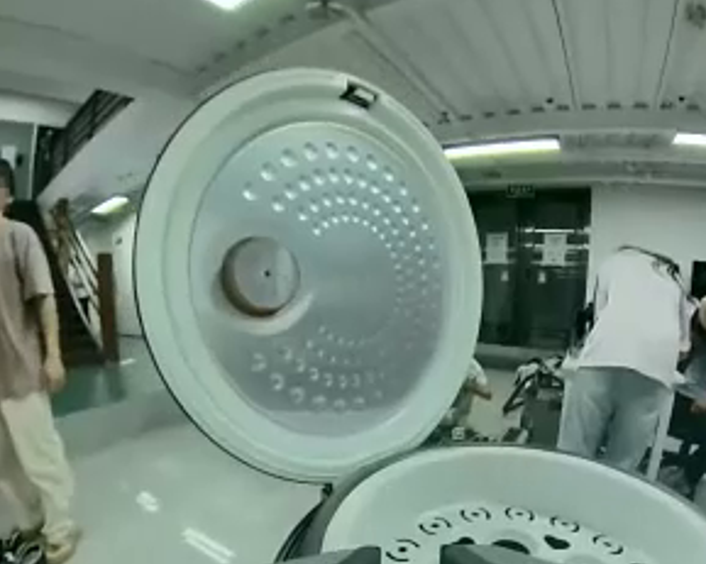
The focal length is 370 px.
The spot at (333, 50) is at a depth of 267.9 cm.
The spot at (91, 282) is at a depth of 408.7 cm.
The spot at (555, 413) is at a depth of 166.2 cm.
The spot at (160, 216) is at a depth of 16.9 cm.
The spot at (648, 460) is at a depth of 130.3 cm.
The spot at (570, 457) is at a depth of 21.5 cm.
